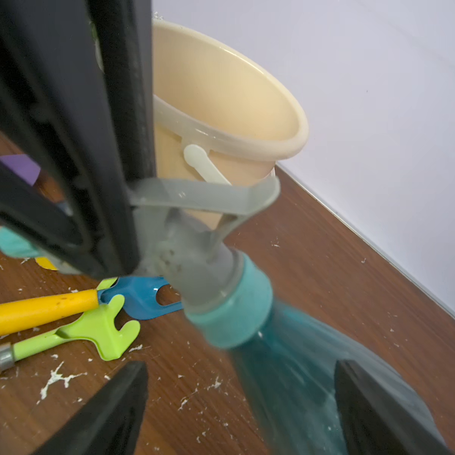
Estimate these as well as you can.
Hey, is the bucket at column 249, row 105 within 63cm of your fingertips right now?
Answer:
yep
